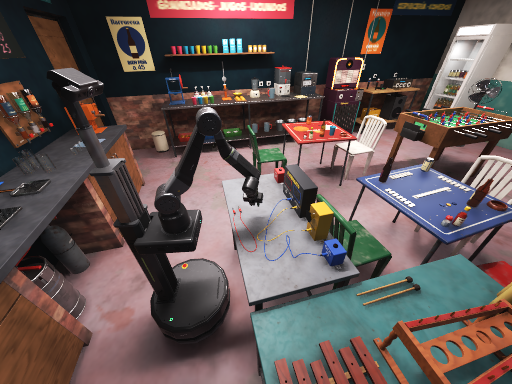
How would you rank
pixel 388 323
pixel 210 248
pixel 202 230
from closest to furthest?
pixel 388 323 < pixel 210 248 < pixel 202 230

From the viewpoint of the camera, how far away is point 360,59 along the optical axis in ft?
13.29

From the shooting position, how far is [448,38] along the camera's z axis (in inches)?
179.68

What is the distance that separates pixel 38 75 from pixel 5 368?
2.65 metres

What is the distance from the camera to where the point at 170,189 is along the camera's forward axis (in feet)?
3.10

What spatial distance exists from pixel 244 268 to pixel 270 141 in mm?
3807

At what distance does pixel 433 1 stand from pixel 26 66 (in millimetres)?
6681

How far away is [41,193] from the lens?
1.40 m

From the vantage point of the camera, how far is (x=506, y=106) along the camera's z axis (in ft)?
12.73

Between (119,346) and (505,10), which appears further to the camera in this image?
(505,10)

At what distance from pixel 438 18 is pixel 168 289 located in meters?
6.82

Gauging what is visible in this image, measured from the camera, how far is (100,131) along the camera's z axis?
95.75 inches

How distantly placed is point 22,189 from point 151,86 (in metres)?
2.96

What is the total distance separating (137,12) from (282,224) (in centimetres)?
402.8

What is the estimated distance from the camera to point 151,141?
4210mm

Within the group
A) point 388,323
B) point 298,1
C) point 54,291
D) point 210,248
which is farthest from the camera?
point 298,1

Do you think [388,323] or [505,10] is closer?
[388,323]

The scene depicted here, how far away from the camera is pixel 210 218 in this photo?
8.149 feet

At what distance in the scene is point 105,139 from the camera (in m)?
2.23

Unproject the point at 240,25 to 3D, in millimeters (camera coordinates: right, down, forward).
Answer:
(-268, -2884, 3519)

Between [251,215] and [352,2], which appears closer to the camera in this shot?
[251,215]

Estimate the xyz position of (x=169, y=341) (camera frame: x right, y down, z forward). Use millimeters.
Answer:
(-616, 1064, 1446)

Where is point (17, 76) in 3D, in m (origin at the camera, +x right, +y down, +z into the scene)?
(-2.223, -1.076, 1.893)
